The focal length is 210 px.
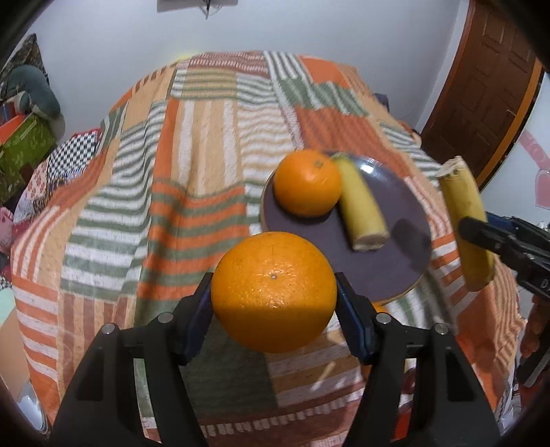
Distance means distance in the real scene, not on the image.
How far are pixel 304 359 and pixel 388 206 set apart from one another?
7.42 inches

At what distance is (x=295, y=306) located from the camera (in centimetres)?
8.3

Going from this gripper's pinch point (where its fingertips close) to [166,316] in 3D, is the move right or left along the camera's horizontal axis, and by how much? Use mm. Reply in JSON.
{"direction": "left", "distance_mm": 45}

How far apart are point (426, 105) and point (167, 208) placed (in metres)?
2.369

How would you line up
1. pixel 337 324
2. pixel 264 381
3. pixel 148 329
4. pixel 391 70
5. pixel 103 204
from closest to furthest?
1. pixel 148 329
2. pixel 264 381
3. pixel 337 324
4. pixel 103 204
5. pixel 391 70

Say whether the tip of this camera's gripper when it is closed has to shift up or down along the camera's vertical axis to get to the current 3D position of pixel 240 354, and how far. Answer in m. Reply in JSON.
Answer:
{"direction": "down", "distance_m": 0.064}

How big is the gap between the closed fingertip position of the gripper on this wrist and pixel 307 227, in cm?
8.1

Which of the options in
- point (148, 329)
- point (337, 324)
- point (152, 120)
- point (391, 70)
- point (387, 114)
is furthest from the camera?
point (391, 70)

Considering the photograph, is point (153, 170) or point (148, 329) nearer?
point (148, 329)

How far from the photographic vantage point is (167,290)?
15.6 cm

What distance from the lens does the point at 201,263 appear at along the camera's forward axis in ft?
0.580

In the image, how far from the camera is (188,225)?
0.199 m

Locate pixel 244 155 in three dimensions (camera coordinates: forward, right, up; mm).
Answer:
(254, -40, 83)

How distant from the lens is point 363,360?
63mm

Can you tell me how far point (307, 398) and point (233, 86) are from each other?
43.8cm

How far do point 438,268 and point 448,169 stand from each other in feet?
0.396

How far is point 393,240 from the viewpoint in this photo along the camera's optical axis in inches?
7.92

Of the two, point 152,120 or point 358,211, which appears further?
point 152,120

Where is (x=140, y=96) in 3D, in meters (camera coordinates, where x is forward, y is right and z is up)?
(0.294, -0.265, 0.245)

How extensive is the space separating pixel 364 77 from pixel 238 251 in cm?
164.7

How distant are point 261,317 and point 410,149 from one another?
427mm

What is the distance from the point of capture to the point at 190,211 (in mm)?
209

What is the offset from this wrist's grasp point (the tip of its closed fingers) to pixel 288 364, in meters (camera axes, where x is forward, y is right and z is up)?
(0.000, 0.009, -0.071)

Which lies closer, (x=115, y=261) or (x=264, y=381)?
(x=264, y=381)

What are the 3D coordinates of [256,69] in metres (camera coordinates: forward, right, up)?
(0.372, -0.042, 0.330)

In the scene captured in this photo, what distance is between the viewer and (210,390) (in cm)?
11.0

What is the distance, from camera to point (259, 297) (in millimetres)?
82
